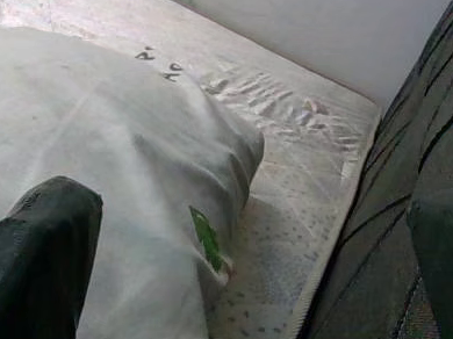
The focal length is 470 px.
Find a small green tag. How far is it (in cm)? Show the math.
Location: (207, 235)
Endpoints: (195, 209), (220, 267)
Span in the image = sqrt((220 - 195)^2 + (267 - 209)^2) = 63 px
True span ≈ 4.1 cm
Depth = focal length * true span / span in the image = 470 * 4.1 / 63 = 30.6 cm
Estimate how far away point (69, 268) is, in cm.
7.9
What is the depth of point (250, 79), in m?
1.056
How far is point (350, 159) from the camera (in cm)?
88.1
